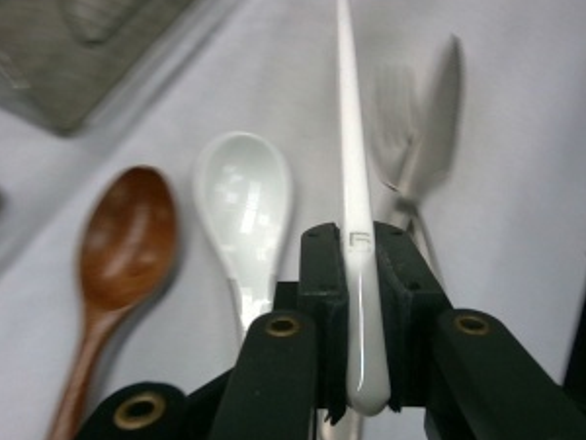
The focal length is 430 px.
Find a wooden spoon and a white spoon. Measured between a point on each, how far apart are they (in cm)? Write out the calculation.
Wooden spoon: at (131, 235), depth ≈ 18.1 cm
White spoon: at (243, 186), depth ≈ 19.5 cm
Offset in the image plane ≈ 5.0 cm
Depth offset = 19.5 - 18.1 = 1.4 cm
Total distance = sqrt(offset in the image plane^2 + depth offset^2) = sqrt(5.0^2 + 1.4^2) = 5.2 cm
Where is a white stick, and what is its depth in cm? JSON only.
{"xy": [366, 382], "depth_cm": 7.6}
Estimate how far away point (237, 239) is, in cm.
18.8
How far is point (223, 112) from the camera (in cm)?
22.9
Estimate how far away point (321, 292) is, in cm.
8.0
